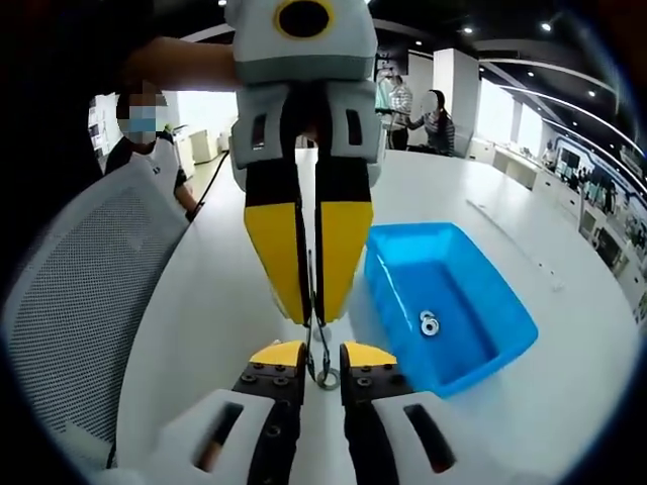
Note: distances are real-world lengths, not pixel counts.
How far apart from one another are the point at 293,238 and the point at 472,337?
0.19m

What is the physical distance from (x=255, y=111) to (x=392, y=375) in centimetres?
13.9

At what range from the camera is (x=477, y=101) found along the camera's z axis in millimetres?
2754

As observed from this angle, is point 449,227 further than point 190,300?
Yes

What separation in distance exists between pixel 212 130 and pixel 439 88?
4634 mm

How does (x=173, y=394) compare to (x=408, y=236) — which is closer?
(x=173, y=394)

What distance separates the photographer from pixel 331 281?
78 mm

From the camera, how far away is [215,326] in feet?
0.56

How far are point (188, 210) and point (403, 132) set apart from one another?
225.9 centimetres

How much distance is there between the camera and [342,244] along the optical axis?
0.260ft

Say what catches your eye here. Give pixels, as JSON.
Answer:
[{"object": "tweezers", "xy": [326, 355]}]

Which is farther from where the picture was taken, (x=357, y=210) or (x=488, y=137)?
(x=488, y=137)

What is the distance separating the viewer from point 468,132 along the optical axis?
1.83m

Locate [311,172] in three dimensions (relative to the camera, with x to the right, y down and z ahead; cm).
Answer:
(-3.2, -18.5, 50.4)

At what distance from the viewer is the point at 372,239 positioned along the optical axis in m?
0.19

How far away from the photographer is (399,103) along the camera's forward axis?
1622mm

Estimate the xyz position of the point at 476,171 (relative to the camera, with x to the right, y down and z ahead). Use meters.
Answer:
(0.597, -0.299, 0.648)

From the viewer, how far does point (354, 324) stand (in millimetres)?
180
